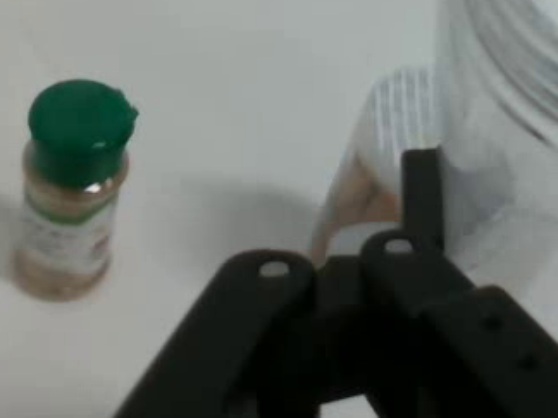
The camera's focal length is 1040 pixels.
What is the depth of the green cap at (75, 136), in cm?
38.5
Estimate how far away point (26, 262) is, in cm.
43.0
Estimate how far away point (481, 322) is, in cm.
11.9
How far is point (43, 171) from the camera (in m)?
0.385
